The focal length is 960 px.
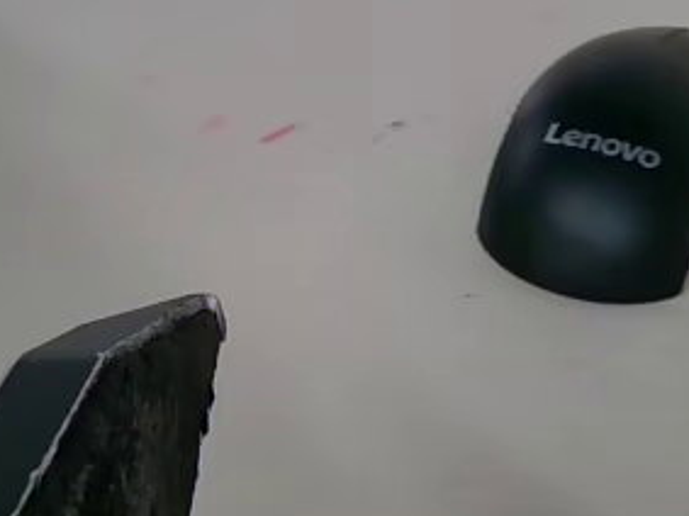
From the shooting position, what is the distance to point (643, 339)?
0.185 meters

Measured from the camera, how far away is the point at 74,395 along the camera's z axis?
7.1 centimetres

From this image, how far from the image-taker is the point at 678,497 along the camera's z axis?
14.8cm

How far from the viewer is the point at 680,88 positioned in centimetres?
21.3

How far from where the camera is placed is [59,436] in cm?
6.8

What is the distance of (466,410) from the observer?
176 millimetres

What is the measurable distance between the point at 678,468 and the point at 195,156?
15.1 cm

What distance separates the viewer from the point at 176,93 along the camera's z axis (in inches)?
11.10

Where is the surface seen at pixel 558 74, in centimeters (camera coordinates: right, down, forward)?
(5.2, -4.4, 22.7)

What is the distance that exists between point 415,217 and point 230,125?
2.69 inches

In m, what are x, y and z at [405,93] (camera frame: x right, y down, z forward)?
(0.018, -0.046, 0.269)

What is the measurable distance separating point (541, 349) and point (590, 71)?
2.89 inches

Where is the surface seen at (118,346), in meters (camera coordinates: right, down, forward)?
(-0.018, 0.007, 0.079)

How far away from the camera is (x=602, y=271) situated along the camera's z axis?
0.198 metres

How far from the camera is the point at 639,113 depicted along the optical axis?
20.7 centimetres
